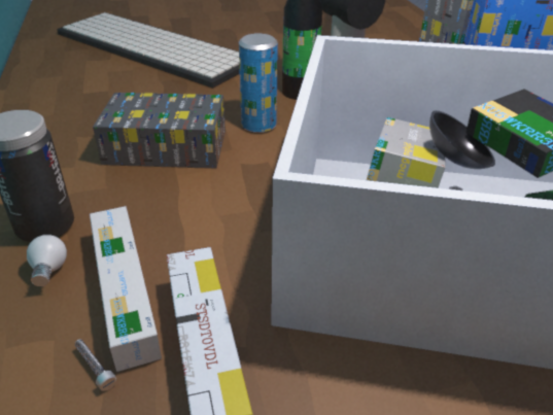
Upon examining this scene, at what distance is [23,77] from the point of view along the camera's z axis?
92.1cm

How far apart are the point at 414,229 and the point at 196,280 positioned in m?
0.206

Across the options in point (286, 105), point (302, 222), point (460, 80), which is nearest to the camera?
point (302, 222)

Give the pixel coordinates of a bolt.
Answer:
(103, 376)

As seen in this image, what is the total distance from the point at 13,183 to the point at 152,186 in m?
0.180

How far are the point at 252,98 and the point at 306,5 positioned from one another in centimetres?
16.7

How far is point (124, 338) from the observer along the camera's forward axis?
0.439 meters

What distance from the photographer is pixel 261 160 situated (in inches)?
28.31

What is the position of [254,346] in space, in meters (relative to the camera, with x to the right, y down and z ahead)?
(-0.020, 0.126, 0.477)

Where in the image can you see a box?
(209, 353)

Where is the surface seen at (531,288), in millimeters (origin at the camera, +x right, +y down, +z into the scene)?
(198, 63, 413)

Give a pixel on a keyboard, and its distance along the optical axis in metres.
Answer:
(157, 48), 0.986 metres

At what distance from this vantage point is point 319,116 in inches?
26.68

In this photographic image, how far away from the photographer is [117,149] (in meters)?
0.688

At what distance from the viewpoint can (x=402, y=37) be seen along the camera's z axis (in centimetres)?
108.6

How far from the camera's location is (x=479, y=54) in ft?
1.954

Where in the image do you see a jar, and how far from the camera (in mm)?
[27, 174], 522 mm

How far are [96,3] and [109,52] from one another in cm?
33.0

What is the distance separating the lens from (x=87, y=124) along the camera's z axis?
2.600 ft

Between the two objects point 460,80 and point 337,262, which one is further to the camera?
point 460,80

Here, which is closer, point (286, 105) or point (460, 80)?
point (460, 80)
